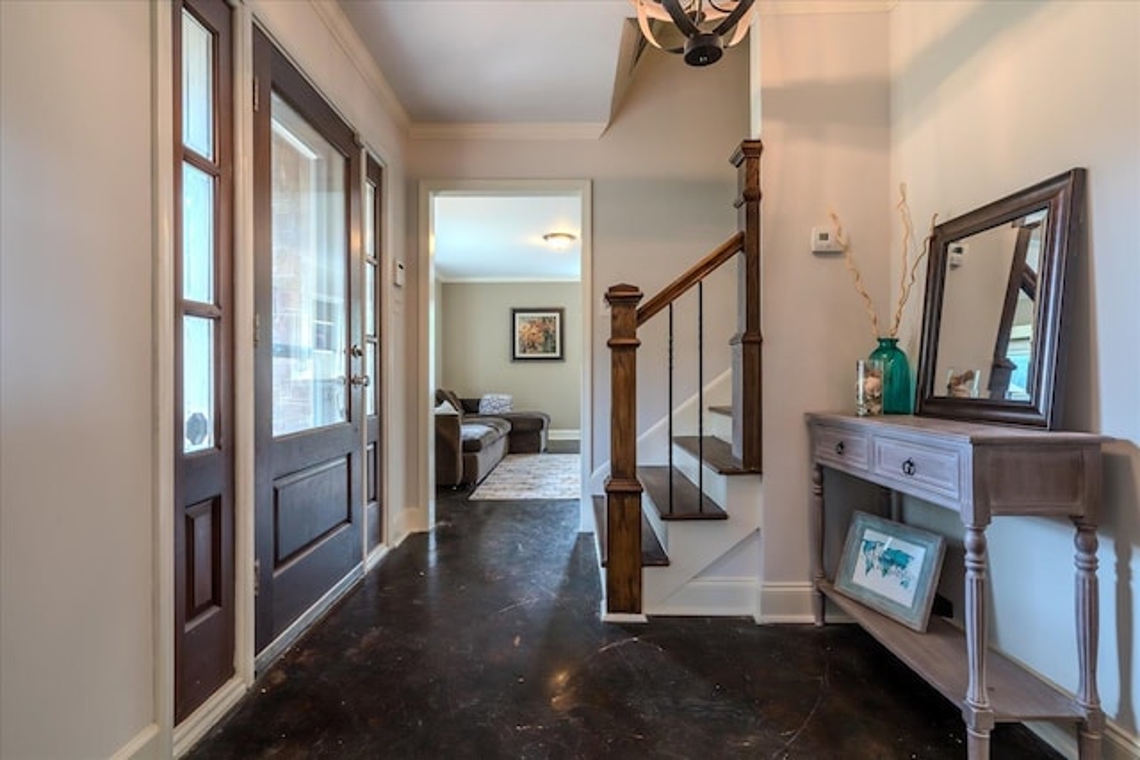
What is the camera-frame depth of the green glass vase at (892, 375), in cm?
191.2
